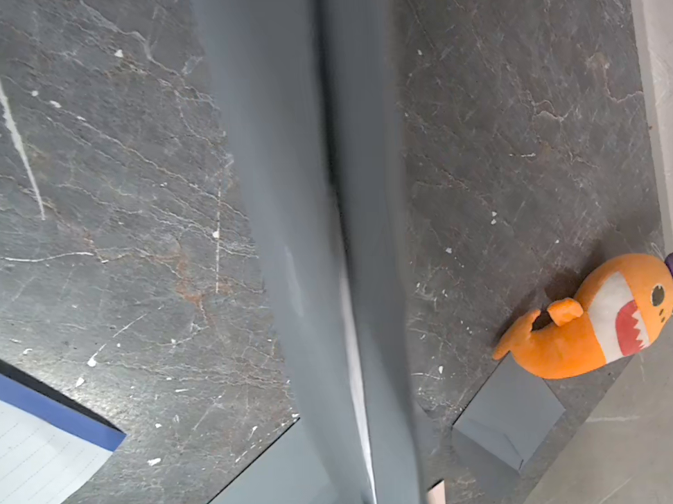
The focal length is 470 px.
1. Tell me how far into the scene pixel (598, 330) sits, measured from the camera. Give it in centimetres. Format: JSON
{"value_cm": 45.4}
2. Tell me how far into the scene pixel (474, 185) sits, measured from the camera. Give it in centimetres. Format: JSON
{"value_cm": 37.5}
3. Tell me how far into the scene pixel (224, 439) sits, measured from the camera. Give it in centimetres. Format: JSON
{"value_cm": 35.3}
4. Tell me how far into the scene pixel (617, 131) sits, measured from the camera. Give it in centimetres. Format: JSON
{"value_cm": 43.6}
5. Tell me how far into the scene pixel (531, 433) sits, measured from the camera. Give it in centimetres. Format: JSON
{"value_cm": 58.5}
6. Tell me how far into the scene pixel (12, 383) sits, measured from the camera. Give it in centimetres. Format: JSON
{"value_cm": 27.9}
